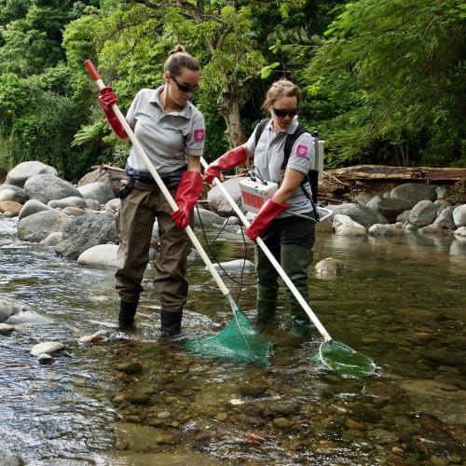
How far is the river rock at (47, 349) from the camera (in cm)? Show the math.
Edge pixels: (30, 350), (65, 346)
Actual size ≈ 22.2 cm
Size in pixels = √((65 − 30)² + (350 − 346)²) = 35 px
Focal length ≈ 590 px
Depth = focal length × actual size / size in pixels = 590 × 22.2 / 35 = 374.2 cm
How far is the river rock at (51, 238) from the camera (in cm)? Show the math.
Edge pixels: (45, 245), (61, 232)
Actual size ≈ 32.1 cm
Size in pixels = √((61 − 45)² + (245 − 232)²) = 21 px
Depth = focal length × actual size / size in pixels = 590 × 32.1 / 21 = 901.9 cm
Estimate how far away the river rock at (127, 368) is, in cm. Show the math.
Edge pixels: (115, 368), (142, 367)
Actual size ≈ 15.9 cm
Size in pixels = √((142 − 115)² + (368 − 367)²) = 27 px
Depth = focal length × actual size / size in pixels = 590 × 15.9 / 27 = 347.4 cm
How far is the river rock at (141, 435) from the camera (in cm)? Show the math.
Edge pixels: (113, 434), (176, 440)
Actual size ≈ 28.0 cm
Size in pixels = √((176 − 113)² + (440 − 434)²) = 63 px
Depth = focal length × actual size / size in pixels = 590 × 28.0 / 63 = 262.2 cm
